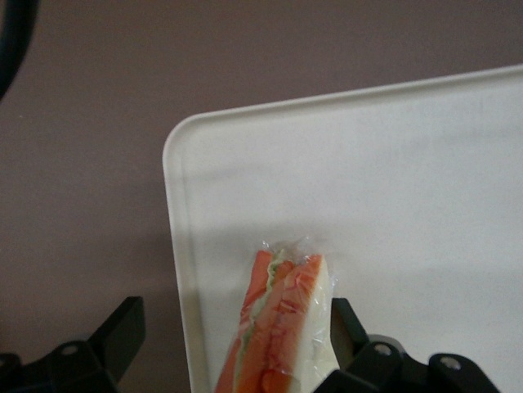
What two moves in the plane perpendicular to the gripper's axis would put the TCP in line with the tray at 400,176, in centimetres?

right by 11.2 cm, up by 5.8 cm

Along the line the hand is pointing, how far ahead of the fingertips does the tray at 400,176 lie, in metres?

about 0.076 m

